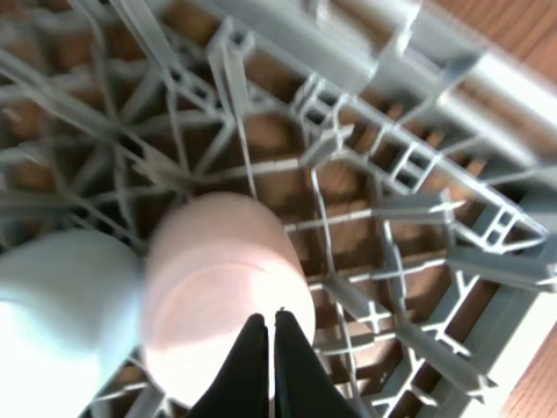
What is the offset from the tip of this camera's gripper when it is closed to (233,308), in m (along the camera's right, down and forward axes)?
(-0.009, -0.005, 0.016)

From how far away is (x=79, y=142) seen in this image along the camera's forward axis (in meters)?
0.222

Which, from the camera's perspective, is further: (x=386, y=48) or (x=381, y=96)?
(x=381, y=96)

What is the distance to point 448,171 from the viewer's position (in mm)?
233

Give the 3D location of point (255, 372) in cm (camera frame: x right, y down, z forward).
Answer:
(-0.4, 3.0, 7.0)

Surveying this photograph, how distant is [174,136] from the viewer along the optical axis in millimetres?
221

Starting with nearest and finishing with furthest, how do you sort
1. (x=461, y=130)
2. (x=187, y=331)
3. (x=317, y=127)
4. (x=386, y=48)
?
(x=187, y=331) → (x=386, y=48) → (x=461, y=130) → (x=317, y=127)

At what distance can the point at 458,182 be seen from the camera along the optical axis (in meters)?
0.237

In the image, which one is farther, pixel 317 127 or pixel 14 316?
pixel 317 127

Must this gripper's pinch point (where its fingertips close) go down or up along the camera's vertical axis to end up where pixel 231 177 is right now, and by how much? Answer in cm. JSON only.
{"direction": "up", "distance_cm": 5.4}

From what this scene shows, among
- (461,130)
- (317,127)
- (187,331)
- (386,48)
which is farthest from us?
(317,127)

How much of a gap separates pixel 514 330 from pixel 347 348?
96mm

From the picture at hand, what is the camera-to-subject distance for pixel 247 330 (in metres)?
0.086

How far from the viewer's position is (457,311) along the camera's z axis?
0.245 metres

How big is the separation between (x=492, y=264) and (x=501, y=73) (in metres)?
0.090

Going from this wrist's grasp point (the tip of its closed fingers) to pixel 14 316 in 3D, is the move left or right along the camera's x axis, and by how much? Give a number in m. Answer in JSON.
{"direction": "left", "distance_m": 0.079}

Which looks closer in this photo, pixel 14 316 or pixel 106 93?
pixel 14 316

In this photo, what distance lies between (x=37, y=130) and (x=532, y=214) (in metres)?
0.309

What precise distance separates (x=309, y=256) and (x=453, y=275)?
0.090 m

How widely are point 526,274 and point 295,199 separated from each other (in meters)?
0.128

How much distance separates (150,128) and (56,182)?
6.5cm

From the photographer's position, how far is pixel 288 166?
0.234 meters

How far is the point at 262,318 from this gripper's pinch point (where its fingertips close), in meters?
0.008

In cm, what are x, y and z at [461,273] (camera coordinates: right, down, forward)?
(11.1, 3.9, 23.2)

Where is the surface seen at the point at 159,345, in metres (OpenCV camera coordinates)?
(-0.036, 0.041, 0.112)

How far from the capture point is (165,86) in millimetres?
229

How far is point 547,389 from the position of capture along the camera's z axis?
25.1cm
